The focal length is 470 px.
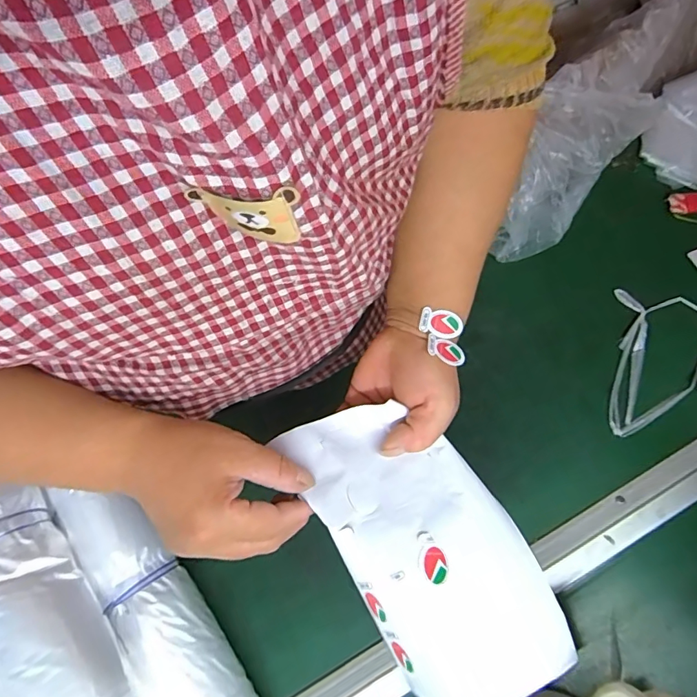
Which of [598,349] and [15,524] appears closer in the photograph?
[15,524]

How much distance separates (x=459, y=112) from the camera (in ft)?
1.000

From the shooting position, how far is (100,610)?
371mm

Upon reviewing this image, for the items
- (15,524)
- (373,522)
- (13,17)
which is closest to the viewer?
(13,17)

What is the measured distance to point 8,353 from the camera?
215 millimetres

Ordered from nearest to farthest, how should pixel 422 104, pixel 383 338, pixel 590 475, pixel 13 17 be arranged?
pixel 13 17
pixel 422 104
pixel 383 338
pixel 590 475

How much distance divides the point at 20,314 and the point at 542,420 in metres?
0.437

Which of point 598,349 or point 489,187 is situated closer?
point 489,187

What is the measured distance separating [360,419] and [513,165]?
0.213 meters

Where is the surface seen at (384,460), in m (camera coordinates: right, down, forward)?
(0.025, 0.077, 0.324)

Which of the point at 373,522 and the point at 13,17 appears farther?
the point at 373,522

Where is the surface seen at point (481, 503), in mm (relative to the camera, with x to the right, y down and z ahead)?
(86, 100, 306)

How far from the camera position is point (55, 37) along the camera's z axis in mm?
122

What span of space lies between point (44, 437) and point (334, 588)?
287 millimetres

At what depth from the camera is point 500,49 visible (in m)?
0.277

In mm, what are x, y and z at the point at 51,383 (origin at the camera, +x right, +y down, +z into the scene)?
(-185, 21, 296)

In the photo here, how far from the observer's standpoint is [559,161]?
17.94 inches

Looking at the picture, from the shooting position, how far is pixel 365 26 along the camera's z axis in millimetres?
190

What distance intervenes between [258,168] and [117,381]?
0.206 meters

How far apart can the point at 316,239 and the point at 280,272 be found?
4.3cm

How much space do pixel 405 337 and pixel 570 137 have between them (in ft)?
0.975

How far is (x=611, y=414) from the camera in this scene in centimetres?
45.4

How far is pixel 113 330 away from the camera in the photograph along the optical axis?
0.229m
